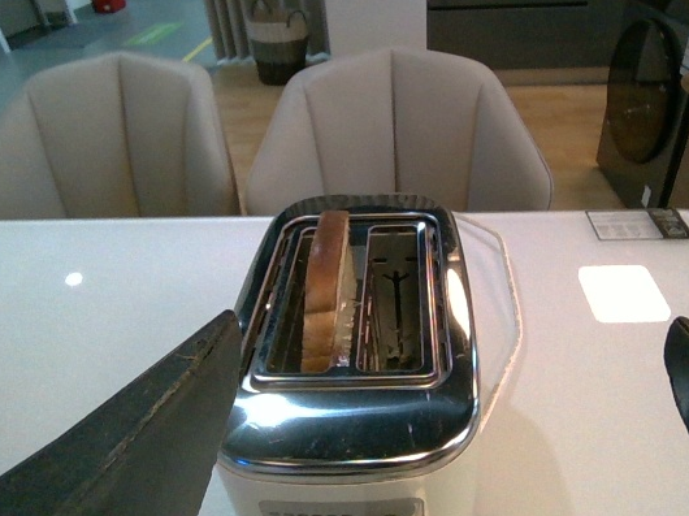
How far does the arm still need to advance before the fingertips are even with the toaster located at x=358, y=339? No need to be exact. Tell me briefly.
The approach depth from the fingertips to the toaster located at x=358, y=339 is about 16 centimeters.

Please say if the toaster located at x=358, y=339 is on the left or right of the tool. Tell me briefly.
To reach the toaster located at x=358, y=339, the hand has to go left.

